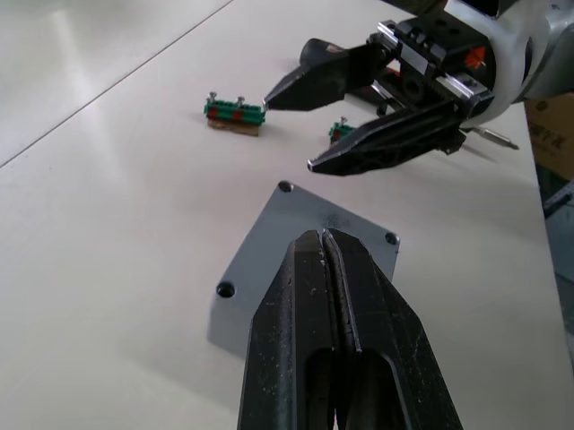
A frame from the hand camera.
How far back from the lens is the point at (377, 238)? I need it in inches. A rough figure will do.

7 in, roughly.

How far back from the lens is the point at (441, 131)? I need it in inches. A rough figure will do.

7 in, roughly.

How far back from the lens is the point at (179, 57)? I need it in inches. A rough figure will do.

13 in, roughly.

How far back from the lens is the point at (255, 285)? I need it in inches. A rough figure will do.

6 in, roughly.

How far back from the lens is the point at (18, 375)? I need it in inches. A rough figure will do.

6 in, roughly.

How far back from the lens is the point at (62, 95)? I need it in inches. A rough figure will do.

10 in, roughly.

